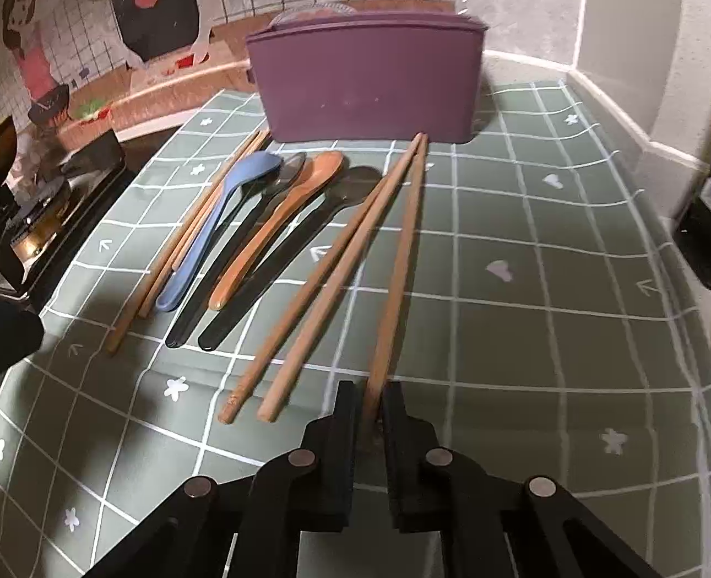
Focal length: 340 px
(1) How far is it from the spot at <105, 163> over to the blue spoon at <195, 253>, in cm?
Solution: 25.0 cm.
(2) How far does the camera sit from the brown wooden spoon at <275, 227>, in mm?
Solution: 201 mm.
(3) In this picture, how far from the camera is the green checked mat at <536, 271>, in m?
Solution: 0.167 m.
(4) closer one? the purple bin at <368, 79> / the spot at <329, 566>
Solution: The spot at <329, 566>.
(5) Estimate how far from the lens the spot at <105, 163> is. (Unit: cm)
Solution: 29.6 cm.
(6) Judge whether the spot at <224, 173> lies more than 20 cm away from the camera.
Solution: Yes.
